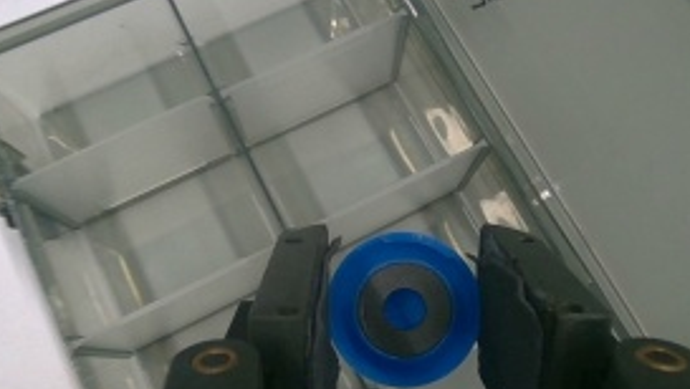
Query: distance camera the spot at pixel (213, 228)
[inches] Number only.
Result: 7.6
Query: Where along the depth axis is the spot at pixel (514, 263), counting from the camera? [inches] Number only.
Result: 3.2
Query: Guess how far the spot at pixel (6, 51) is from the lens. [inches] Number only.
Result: 6.7
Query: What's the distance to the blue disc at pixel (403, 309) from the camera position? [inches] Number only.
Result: 3.5
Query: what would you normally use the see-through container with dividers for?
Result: sorting and storing small items
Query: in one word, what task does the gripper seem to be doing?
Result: sorting
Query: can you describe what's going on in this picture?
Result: a black two-fingered gripper is holding a round blue object with a dark ring and a blue centre. behind it is a clear container split into compartments by dividers, resting on a pale surface. there's a plain grey area off to the right.
